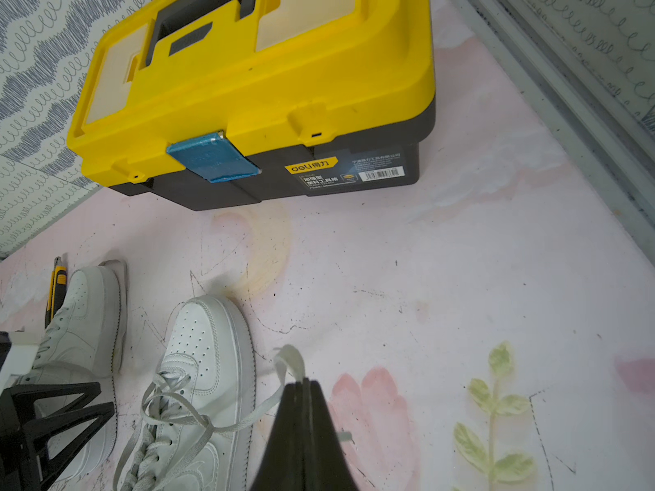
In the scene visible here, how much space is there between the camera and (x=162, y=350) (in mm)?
377

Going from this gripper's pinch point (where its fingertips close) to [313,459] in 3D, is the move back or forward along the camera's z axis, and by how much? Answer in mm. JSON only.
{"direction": "back", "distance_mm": 32}

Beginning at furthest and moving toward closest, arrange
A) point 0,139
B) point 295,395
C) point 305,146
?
point 0,139 > point 305,146 > point 295,395

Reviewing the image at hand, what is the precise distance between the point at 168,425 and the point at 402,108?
0.32 meters

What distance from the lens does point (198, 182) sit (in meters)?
0.29

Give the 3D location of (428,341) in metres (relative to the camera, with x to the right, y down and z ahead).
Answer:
(0.091, 0.082, 0.267)

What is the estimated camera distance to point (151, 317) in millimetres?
399

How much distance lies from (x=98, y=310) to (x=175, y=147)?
0.33 meters

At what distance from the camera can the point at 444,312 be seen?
10.54 inches

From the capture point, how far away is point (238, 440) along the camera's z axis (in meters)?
0.28

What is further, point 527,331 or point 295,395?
point 527,331

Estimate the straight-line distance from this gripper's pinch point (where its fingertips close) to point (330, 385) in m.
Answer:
0.21

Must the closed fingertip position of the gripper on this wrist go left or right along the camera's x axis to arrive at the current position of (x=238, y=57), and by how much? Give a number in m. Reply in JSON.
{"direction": "left", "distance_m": 0.053}

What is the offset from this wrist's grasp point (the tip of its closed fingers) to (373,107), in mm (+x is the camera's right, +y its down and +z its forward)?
(37, -128, 76)

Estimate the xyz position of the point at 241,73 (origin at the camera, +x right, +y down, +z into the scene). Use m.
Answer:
(-0.058, -0.108, 0.177)

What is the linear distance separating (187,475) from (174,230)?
312 mm

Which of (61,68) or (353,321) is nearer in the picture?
(353,321)

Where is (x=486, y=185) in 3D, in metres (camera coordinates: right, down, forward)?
(0.150, -0.054, 0.281)

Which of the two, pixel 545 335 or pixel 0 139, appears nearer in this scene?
pixel 545 335

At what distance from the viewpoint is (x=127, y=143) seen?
232mm

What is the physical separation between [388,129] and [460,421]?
8.94 inches

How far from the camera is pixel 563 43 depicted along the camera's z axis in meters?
0.33

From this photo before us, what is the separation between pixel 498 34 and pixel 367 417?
420 mm

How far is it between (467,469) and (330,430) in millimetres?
232

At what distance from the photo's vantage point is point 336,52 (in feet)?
0.50

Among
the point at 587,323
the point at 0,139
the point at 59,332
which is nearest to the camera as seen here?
the point at 587,323

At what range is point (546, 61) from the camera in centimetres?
30.9
